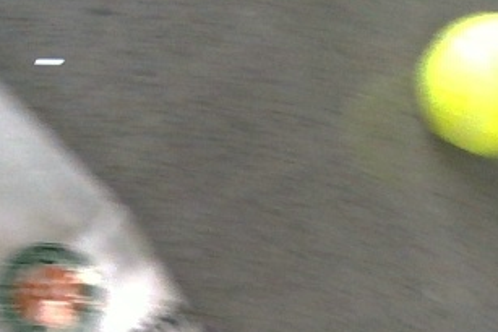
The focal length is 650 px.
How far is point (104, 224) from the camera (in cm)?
20.1
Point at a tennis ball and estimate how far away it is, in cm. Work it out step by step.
Position in the image: (497, 73)
Edge pixels: (493, 13), (493, 156)
Size in pixels = 156 - 13 = 143 px
True size ≈ 6.7 cm
Depth = focal length × true size / size in pixels = 650 × 6.7 / 143 = 30.5 cm
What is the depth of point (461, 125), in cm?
31.7
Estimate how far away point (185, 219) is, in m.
0.27
